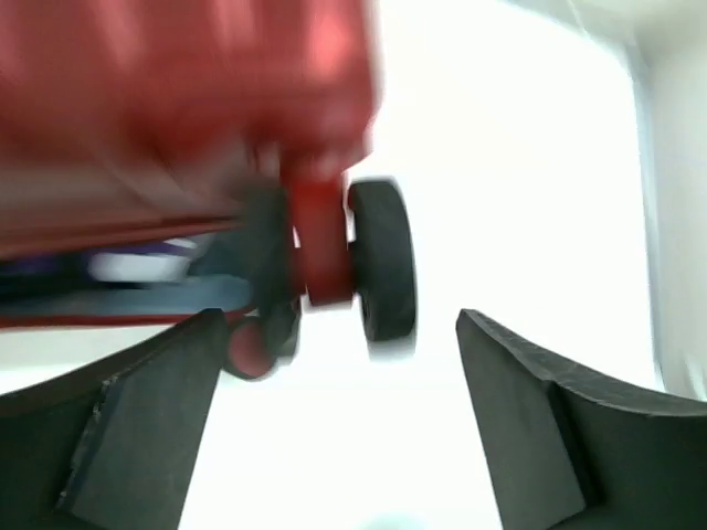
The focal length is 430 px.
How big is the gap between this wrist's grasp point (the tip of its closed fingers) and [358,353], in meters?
0.336

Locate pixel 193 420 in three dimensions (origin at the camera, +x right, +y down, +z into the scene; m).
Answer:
(-0.046, 0.042, 0.123)

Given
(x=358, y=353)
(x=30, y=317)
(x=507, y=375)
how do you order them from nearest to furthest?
(x=507, y=375) → (x=30, y=317) → (x=358, y=353)

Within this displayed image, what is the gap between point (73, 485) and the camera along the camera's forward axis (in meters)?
0.071

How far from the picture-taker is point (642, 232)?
2.357ft

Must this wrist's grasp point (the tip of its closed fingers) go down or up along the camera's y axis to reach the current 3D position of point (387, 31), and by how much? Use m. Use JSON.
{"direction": "up", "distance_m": 0.312}

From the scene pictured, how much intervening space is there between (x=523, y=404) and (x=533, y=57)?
2.258 ft

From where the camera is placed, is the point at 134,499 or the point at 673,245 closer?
the point at 134,499

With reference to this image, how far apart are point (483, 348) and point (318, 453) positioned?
376 millimetres

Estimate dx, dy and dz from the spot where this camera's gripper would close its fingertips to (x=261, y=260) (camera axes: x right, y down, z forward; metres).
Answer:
(-0.032, -0.021, 0.021)

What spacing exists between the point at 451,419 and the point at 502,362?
45.2cm

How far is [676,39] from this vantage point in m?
0.740

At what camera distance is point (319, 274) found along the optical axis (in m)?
0.175

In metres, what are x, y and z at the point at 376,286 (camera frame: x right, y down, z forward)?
(0.007, 0.006, 0.167)

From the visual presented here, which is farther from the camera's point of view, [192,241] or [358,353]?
[358,353]

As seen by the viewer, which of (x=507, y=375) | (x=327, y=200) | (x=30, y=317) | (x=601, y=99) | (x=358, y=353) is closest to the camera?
(x=507, y=375)

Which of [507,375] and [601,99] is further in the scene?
[601,99]

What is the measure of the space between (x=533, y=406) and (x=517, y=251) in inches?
21.15

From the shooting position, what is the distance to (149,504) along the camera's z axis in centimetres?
9.7

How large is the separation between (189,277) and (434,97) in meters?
0.390

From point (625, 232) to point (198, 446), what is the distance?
2.489 feet

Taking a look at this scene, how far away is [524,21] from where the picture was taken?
2.104 ft

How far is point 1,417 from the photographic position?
6.1 cm

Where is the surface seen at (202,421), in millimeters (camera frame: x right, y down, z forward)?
(-47, 46, 131)

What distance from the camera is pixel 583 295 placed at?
2.103 ft

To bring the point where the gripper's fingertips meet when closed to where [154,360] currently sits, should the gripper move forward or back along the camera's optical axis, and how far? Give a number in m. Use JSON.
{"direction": "back", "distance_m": 0.051}

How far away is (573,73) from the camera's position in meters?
0.679
